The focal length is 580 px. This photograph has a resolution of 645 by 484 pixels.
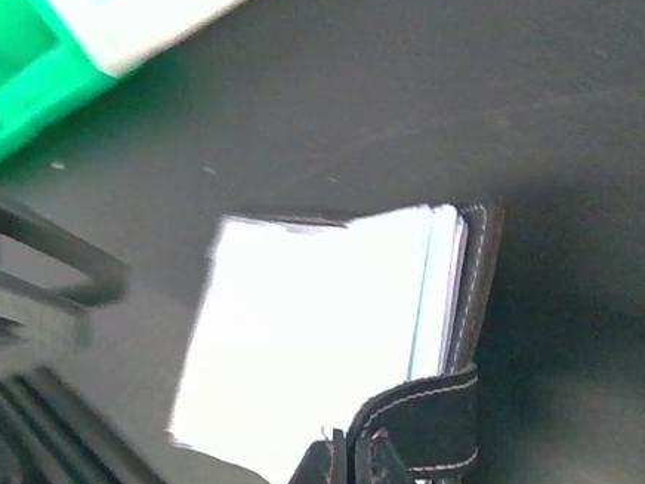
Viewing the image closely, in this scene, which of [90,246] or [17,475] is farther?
[17,475]

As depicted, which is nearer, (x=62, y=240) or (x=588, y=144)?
(x=588, y=144)

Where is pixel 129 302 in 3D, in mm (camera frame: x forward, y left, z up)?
(303, 101, -32)

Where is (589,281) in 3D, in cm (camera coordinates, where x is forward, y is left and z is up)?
(16.5, -7.7, -1.2)

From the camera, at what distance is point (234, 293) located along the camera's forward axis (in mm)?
251

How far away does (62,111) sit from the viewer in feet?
1.13

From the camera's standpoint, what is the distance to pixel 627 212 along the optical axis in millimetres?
163

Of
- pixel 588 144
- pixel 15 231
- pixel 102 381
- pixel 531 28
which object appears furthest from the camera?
pixel 102 381

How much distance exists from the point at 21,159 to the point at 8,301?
28.6cm

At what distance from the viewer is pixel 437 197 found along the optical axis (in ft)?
0.66

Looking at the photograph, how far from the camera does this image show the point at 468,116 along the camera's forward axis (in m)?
0.20

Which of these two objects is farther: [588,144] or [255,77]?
[255,77]

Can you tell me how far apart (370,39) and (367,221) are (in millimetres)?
78

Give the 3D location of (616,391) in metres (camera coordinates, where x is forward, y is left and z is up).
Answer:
(0.154, -0.080, -0.041)

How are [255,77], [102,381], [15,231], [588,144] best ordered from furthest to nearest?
[102,381]
[255,77]
[15,231]
[588,144]

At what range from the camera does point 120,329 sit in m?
0.30

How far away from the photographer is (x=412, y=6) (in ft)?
0.75

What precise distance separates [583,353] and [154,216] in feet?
0.72

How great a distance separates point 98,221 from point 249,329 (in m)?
0.15

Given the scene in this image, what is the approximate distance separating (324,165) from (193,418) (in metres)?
0.12

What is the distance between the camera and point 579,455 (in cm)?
15.6

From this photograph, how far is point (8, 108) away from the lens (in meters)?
0.35

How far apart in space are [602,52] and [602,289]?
7.3 cm
